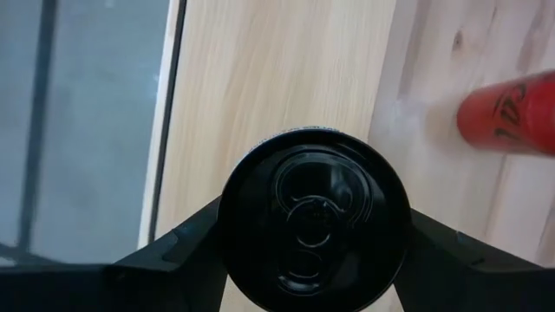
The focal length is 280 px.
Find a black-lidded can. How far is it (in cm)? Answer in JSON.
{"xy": [315, 211], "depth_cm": 8.1}
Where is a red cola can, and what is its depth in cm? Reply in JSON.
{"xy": [506, 115], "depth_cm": 21.1}
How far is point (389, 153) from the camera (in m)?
0.305
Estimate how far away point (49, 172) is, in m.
1.297
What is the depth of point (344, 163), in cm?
8.2
